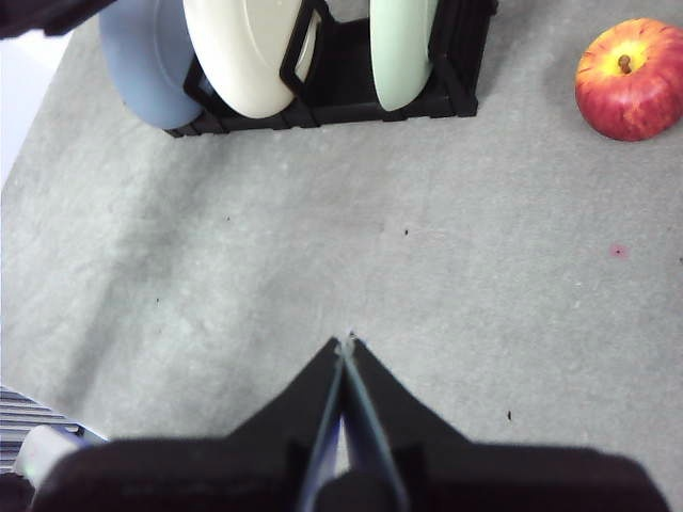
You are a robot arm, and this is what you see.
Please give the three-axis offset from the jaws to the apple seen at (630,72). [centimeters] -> Right by 17.7 cm, up by 6.9 cm, forward by 22.3 cm
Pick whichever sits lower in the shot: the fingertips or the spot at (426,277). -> The fingertips
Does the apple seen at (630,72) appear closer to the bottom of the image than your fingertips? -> No
